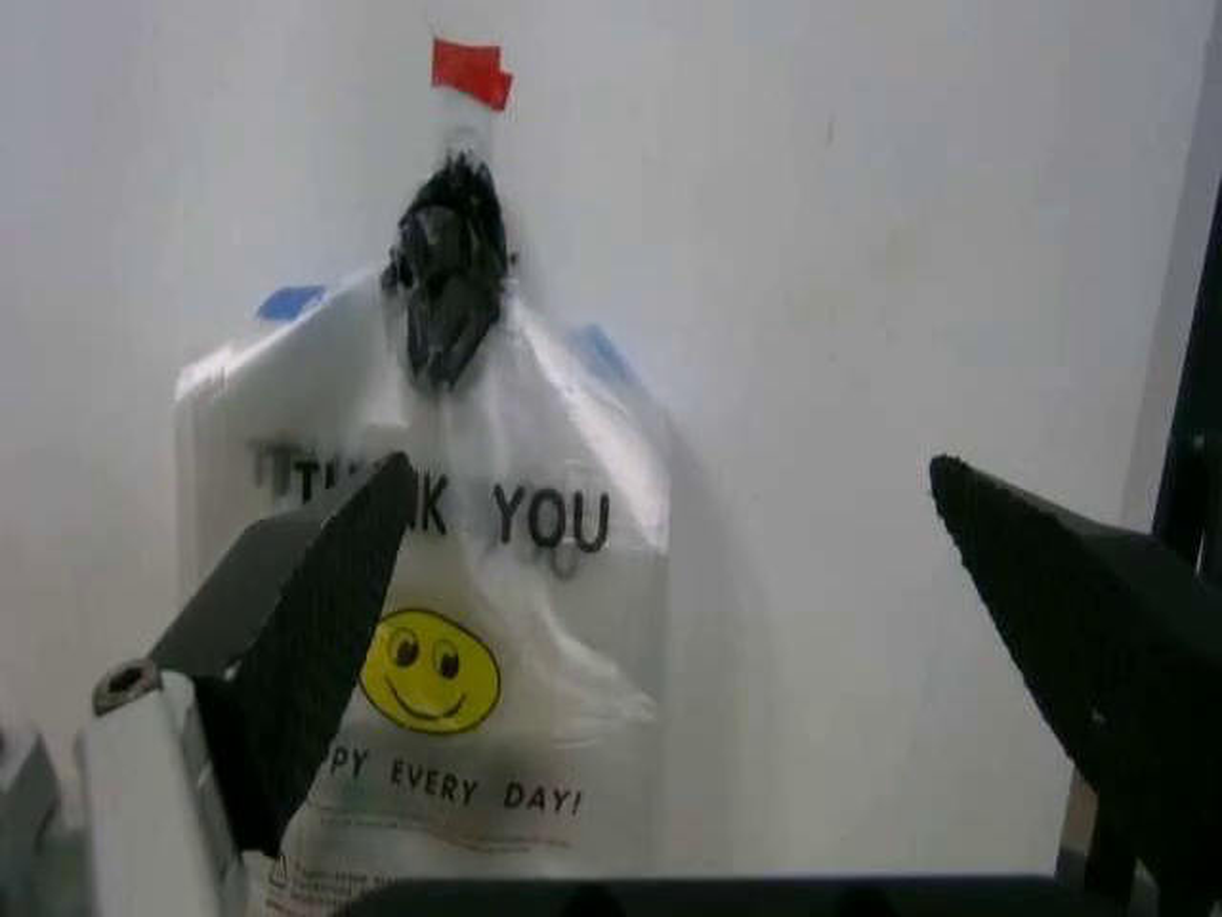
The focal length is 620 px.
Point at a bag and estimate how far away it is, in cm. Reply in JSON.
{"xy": [493, 749], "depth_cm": 43.5}
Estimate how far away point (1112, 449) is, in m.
0.445
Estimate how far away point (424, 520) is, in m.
0.431
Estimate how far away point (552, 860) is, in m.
0.418
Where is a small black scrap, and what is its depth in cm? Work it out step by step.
Location: (447, 256)
Edge pixels: (390, 261), (503, 279)
Span in the image = sqrt((503 - 390)^2 + (279 - 261)^2) = 114 px
Actual span: about 7.5 cm
Distance = focal length * actual span / span in the image = 620 * 7.5 / 114 = 40.8 cm
